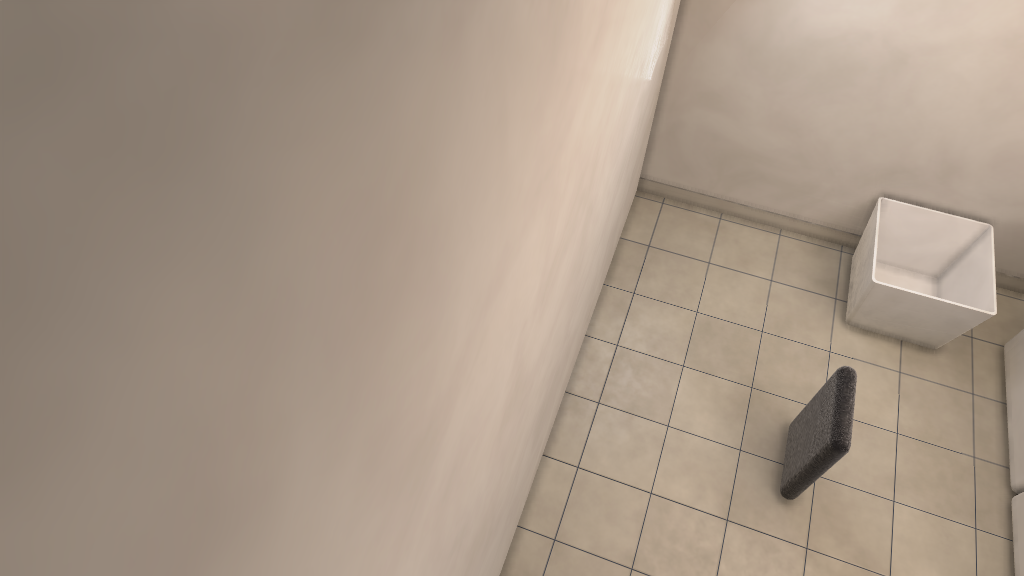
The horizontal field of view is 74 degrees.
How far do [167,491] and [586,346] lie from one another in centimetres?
272.3

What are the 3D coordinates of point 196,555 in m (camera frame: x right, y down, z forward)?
(-0.194, 0.164, 0.417)

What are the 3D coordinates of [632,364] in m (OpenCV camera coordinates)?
(0.530, 0.337, 2.988)

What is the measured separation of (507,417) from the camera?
1.509 m

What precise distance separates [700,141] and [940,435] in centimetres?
161.8

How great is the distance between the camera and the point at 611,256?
3.217 metres

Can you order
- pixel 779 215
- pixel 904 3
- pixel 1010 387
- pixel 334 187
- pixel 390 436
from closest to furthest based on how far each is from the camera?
pixel 334 187
pixel 390 436
pixel 904 3
pixel 1010 387
pixel 779 215

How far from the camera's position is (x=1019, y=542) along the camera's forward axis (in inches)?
98.99

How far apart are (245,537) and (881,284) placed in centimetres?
287.2

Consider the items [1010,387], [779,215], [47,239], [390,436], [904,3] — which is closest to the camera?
[47,239]

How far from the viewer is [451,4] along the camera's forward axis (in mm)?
542

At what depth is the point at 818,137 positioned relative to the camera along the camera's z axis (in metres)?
2.947

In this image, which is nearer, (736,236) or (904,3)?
(904,3)

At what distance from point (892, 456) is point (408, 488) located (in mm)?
2567

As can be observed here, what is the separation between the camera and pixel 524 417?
180.8cm

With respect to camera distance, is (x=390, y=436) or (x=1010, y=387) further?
(x=1010, y=387)

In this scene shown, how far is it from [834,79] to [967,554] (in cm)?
188.6

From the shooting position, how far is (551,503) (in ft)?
8.667

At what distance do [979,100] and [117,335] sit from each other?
10.117 ft

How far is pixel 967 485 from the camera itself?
2.691 metres

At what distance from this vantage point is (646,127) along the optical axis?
2934 mm

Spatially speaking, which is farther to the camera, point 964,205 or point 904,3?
point 964,205

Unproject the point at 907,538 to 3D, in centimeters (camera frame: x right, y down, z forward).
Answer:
(150.0, 95.0, 257.5)
